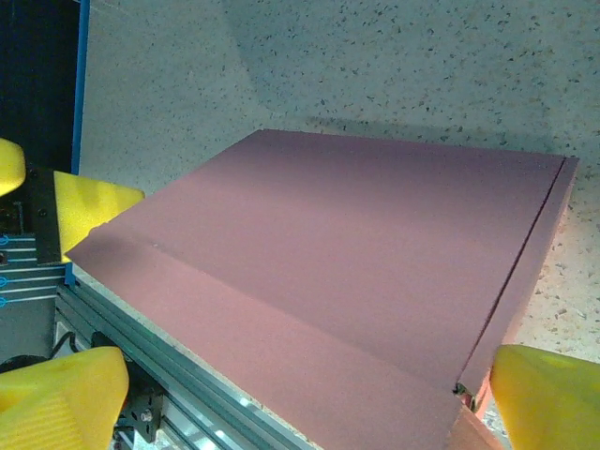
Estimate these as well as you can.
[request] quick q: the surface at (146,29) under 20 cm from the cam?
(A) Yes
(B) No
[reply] (B)
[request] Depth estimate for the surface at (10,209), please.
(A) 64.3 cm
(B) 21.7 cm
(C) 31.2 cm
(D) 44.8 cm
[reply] (B)
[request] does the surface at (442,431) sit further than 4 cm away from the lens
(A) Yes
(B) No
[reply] (A)
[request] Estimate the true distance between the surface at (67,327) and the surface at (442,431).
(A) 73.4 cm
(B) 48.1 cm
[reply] (A)
